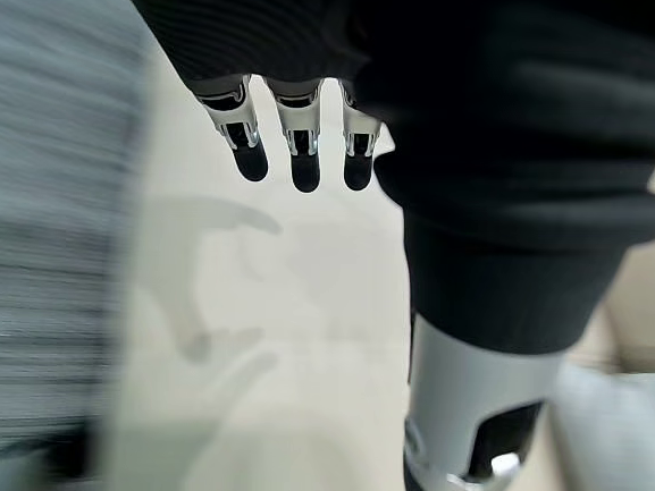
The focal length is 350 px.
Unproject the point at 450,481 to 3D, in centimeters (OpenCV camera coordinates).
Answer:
(3.3, 6.3, 9.1)

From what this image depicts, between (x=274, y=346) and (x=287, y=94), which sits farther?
(x=274, y=346)

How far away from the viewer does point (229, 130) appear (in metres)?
0.165

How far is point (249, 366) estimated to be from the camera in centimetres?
26.3

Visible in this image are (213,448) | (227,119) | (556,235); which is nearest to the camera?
(556,235)

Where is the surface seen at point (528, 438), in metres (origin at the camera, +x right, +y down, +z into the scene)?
(0.050, 0.048, 0.087)

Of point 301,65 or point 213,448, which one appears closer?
point 301,65

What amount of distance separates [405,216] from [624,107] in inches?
1.51

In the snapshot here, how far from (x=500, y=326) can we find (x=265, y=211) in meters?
0.257

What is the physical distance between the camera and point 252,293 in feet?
0.925

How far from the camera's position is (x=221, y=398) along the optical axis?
24.8 centimetres

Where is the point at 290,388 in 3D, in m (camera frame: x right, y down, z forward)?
(-0.029, 0.111, 0.269)

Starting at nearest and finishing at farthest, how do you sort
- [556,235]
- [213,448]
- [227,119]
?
[556,235] → [227,119] → [213,448]

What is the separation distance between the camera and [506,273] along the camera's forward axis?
0.065 m

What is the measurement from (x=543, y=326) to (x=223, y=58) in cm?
8.8

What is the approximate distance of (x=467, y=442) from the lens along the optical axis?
84 millimetres

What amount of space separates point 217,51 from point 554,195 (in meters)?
0.072

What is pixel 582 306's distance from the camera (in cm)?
7.1

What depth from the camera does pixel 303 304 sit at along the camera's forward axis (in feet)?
0.970

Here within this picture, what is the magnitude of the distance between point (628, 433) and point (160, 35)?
52.1cm

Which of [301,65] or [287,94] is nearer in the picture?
[301,65]

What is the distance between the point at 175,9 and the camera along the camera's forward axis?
7.1 cm

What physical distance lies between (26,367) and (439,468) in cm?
23.0
